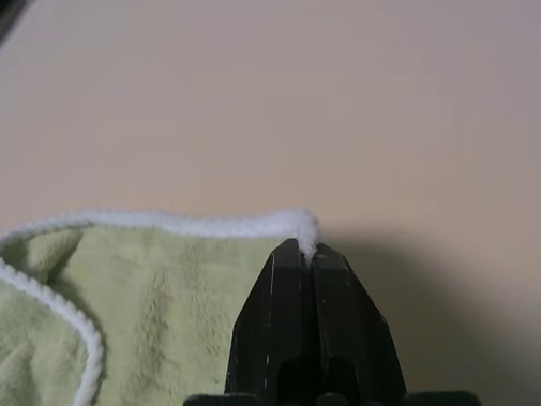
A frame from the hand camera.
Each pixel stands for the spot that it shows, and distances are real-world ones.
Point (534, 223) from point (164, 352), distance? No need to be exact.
About 6 inches.
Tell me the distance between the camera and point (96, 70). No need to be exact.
15 inches, roughly.
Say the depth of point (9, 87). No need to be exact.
The depth is 20 inches.
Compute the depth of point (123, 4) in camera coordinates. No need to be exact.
Roughly 17 inches.
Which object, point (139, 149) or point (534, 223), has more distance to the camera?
Point (139, 149) sits farther back.
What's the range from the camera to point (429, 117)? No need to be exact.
Close to 8 inches.
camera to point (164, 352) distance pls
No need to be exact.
7 inches.
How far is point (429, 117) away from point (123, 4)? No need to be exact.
Approximately 15 inches.
